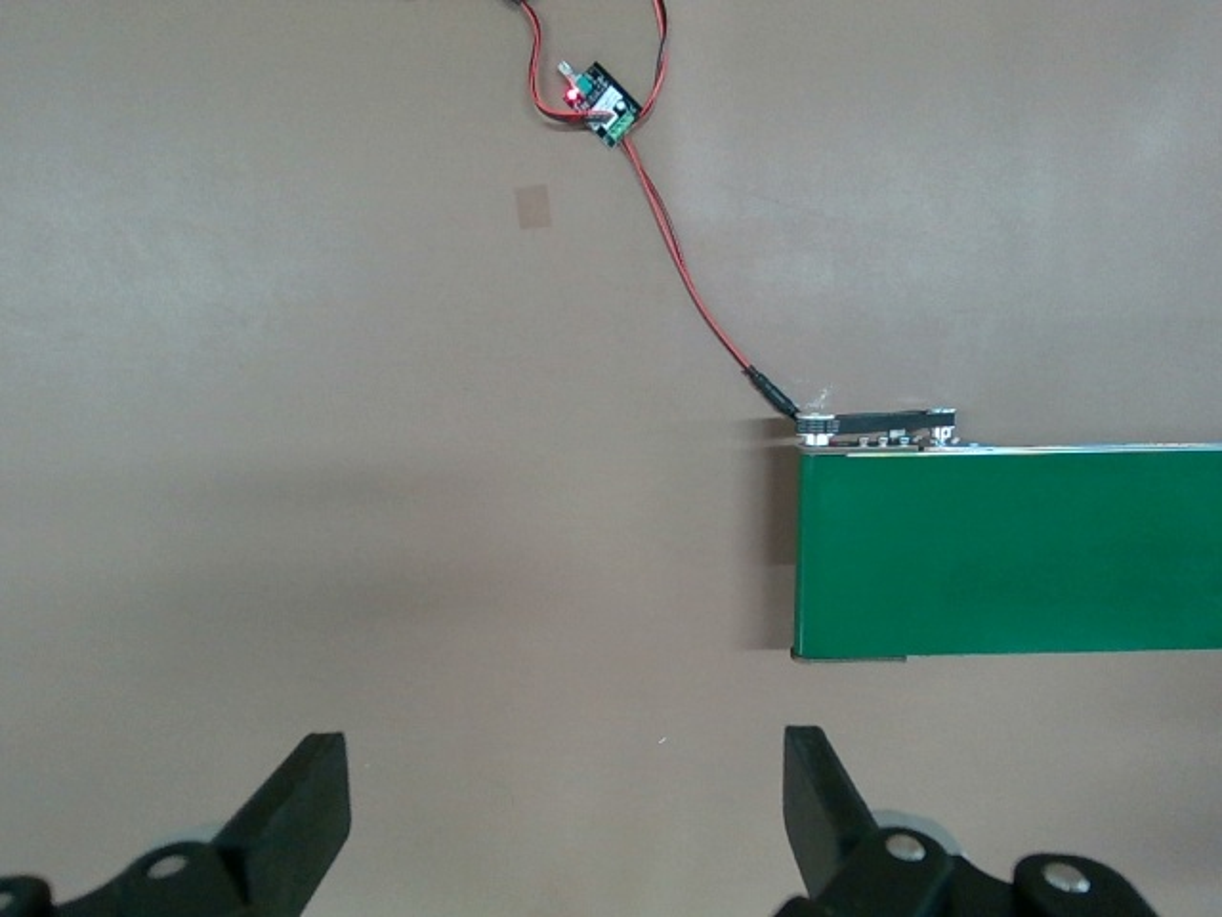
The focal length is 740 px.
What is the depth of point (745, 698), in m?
0.613
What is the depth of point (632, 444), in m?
0.576
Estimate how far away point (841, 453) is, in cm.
51.0
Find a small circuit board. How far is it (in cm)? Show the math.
Location: (596, 94)
Endpoints: (562, 63), (627, 128)
Span in pixels = √((627 - 562)² + (128 - 63)²) = 92 px
Real span ≈ 6.5 cm
Depth = focal length × real span / span in pixels = 740 × 6.5 / 92 = 52.3 cm
